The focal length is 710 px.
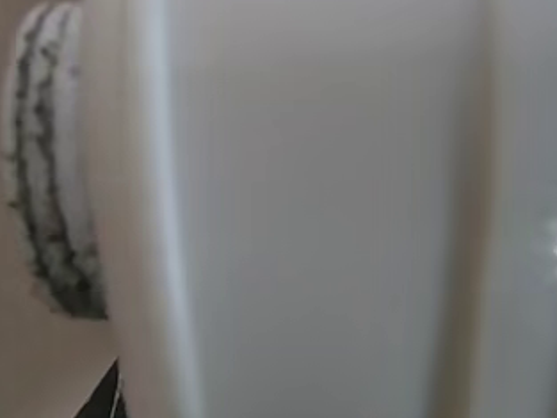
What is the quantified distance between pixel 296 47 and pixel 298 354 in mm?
22

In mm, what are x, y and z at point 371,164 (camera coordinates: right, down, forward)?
(7, -3, 51)

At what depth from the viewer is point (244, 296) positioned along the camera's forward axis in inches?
2.02

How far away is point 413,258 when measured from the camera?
0.169 ft

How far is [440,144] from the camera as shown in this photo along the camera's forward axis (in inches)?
2.03

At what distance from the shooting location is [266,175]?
0.051 metres

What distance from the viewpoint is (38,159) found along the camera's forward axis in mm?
56

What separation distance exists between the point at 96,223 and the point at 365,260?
2.1cm

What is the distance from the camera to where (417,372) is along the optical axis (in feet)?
0.170

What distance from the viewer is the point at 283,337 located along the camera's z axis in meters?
0.051

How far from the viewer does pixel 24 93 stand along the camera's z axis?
0.187ft

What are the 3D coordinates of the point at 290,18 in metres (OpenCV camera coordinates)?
(0.001, -0.014, 0.052)

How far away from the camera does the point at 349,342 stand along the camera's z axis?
0.051 meters

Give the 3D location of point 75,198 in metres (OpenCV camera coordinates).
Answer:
(-0.016, -0.001, 0.056)
